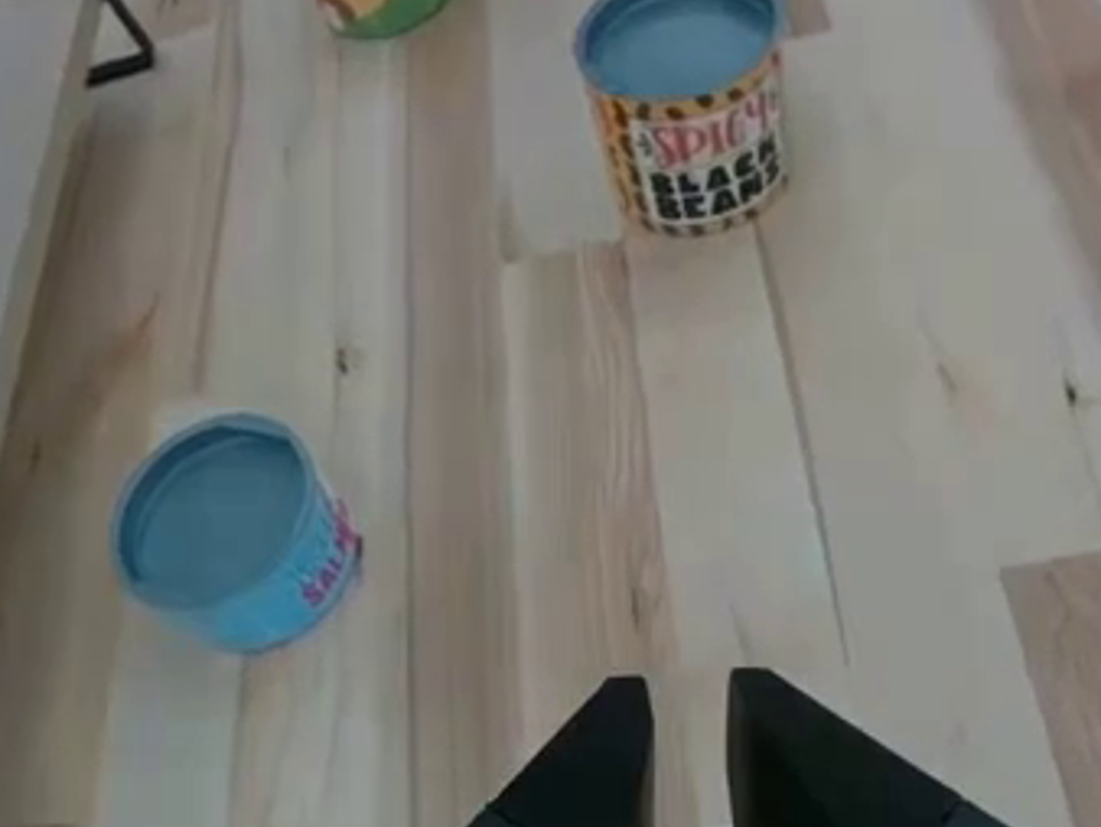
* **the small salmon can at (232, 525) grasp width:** 0.060 metres.
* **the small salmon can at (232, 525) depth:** 0.314 metres.
